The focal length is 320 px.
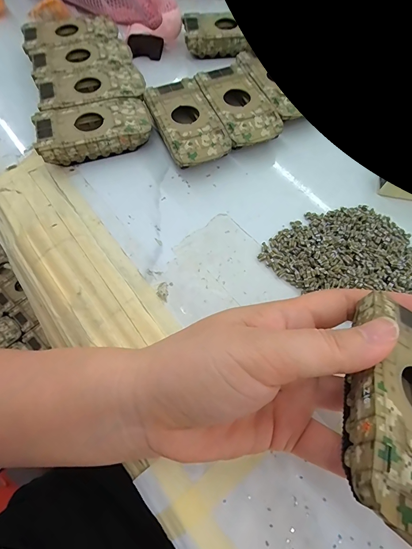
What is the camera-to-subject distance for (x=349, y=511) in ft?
0.565

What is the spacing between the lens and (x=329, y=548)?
0.540 feet

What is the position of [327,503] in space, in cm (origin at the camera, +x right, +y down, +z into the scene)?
(6.6, 12.4, 17.4)

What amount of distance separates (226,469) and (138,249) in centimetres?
16.0

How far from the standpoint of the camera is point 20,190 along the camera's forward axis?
27.5 cm

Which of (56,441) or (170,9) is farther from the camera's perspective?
(170,9)

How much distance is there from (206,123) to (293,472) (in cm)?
26.3

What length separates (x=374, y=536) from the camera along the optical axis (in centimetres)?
16.7

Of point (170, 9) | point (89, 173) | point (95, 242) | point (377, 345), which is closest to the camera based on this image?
point (377, 345)

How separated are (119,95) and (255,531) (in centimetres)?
34.2

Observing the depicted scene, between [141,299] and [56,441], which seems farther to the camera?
[141,299]

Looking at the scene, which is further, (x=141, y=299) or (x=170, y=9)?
(x=170, y=9)

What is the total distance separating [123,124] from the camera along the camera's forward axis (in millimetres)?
276

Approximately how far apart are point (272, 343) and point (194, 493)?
4.25 inches

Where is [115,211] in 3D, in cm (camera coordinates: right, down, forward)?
(-7.5, -5.2, 26.5)

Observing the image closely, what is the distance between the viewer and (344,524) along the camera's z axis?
17.0cm

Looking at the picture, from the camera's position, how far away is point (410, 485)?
10.6 centimetres

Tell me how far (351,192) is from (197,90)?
0.545 ft

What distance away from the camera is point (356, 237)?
0.243 m

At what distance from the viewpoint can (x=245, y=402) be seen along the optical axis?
12.5cm

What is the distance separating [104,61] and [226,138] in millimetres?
158

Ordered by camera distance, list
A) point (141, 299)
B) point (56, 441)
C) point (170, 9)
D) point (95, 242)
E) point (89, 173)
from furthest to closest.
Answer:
1. point (170, 9)
2. point (89, 173)
3. point (95, 242)
4. point (141, 299)
5. point (56, 441)

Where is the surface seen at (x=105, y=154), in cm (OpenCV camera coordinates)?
(-9.0, -10.7, 28.6)
